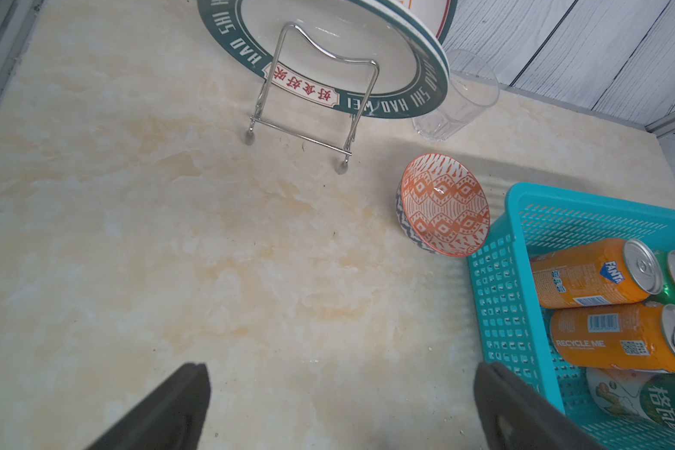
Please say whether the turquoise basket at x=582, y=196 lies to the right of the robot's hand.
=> yes
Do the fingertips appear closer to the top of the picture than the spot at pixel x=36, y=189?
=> no
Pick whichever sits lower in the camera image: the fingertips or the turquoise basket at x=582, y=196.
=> the fingertips
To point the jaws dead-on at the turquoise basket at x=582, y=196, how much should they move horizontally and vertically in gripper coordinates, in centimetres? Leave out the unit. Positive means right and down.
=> 27.8, 5.1
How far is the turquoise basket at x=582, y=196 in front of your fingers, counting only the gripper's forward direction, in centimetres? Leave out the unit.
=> 23.0
